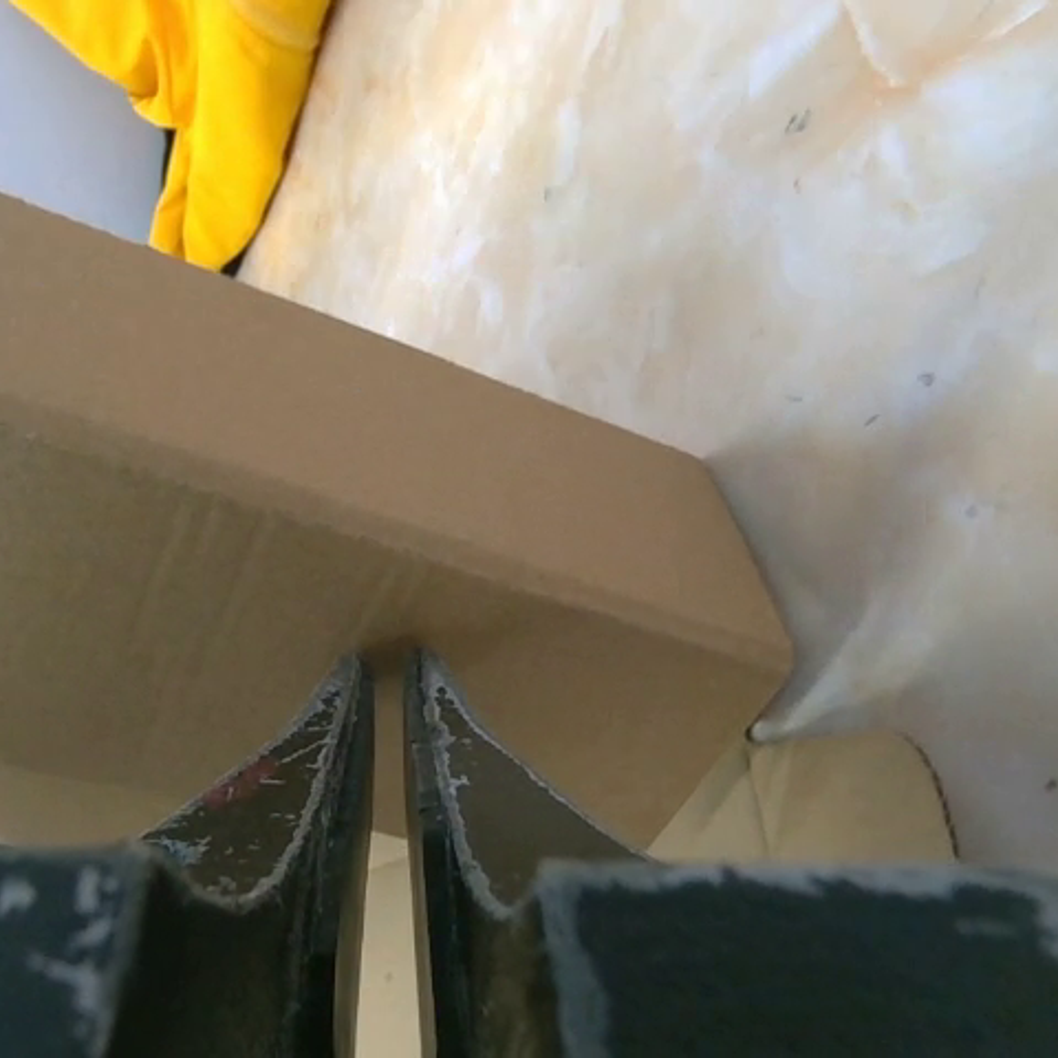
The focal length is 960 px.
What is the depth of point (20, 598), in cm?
13.2
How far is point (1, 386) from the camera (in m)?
0.12
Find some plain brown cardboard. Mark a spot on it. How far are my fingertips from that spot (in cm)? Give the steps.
Where the fingertips would meet: pixel (389, 667), depth: about 14.9 cm
Plain brown cardboard: pixel (7, 494), depth: about 12.2 cm
Ahead = object depth - fingertip depth = 12.2 - 14.9 = -2.7 cm
Right of the fingertips: about -4.8 cm
Down from the fingertips: about -2.6 cm
Distance = sqrt(ahead^2 + right^2 + down^2) = sqrt((-2.7)^2 + (-4.8)^2 + (-2.6)^2) = 6.1 cm
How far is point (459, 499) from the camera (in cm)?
14.7
